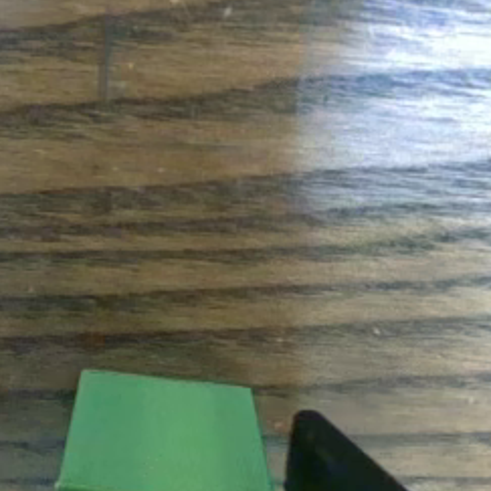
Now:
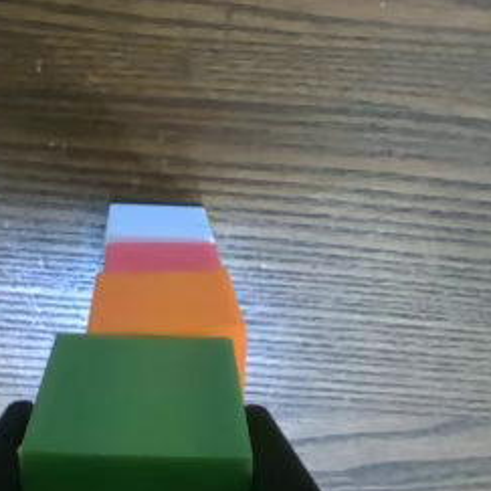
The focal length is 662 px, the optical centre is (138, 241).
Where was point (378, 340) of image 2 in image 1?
out of view
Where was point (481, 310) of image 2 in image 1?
out of view
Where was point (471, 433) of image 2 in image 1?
out of view
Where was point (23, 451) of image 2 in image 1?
on the gripper
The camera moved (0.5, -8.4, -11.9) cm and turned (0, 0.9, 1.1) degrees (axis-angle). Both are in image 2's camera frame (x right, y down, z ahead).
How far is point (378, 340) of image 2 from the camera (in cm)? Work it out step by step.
Same point in image 1: out of view, so can't triangulate
Depth by eye ≈ 19.2 cm
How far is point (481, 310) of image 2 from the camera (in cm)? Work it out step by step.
Same point in image 1: out of view, so can't triangulate
Depth by eye ≈ 18.9 cm
